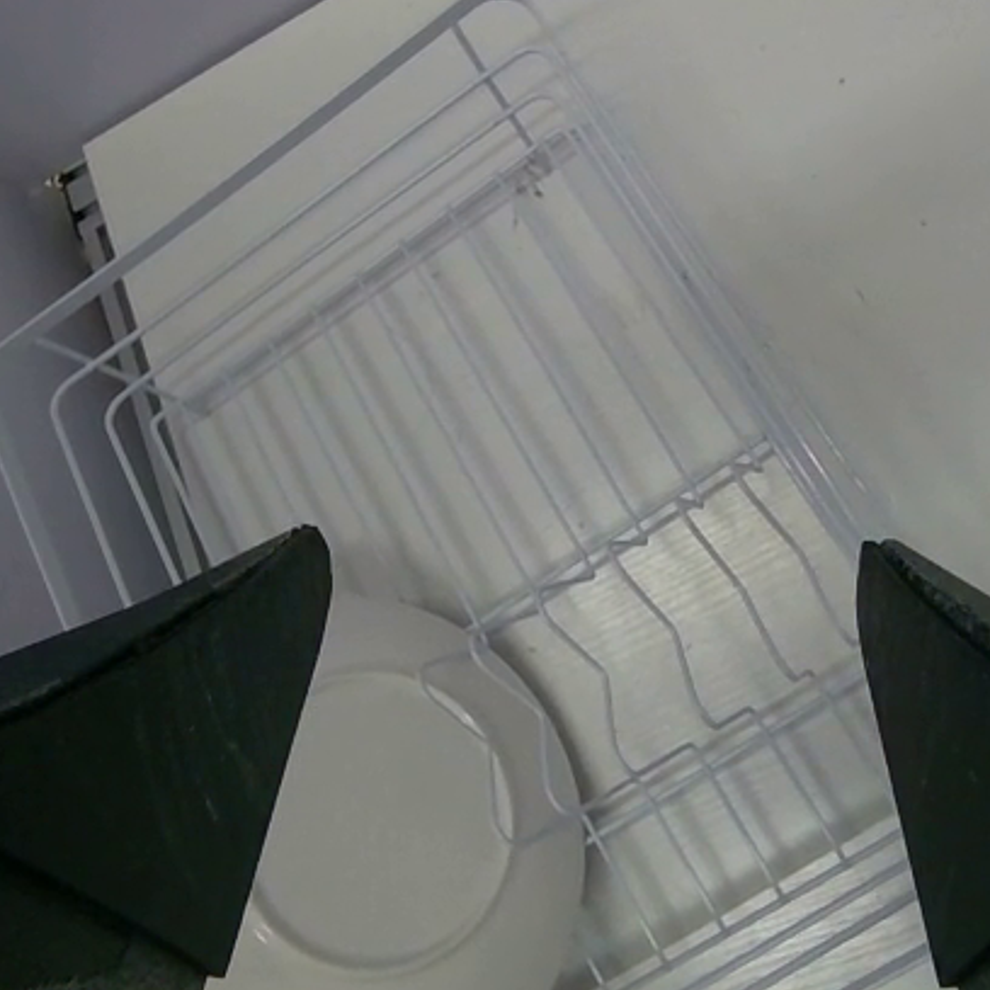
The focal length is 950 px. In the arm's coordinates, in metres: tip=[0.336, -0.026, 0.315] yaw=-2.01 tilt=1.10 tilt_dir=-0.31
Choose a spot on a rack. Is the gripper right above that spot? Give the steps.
Rack: pixel (583, 411)
Spot straight below the gripper: (779, 609)
Offset right in the picture ≈ -0.096 m
Offset up in the picture ≈ 0.098 m
Picture right, in the arm's axes = (cos(yaw), sin(yaw)) = (cos(-2.01), sin(-2.01)) = (-0.425, -0.905)
Picture up, in the arm's axes = (-sin(yaw), cos(yaw)) = (0.905, -0.425)
Move = offset right · picture right + offset up · picture up = -0.096 · (-0.425, -0.905) + 0.098 · (0.905, -0.425) = (0.129, 0.045) m
Goal = tip + move = (0.336, -0.026) + (0.129, 0.045) = (0.465, 0.019) m
Distance to move = √(0.129² + 0.045²) = 0.137 m
Lined up (within 0.02 m)? 0.137 ≥ 0.02, so no
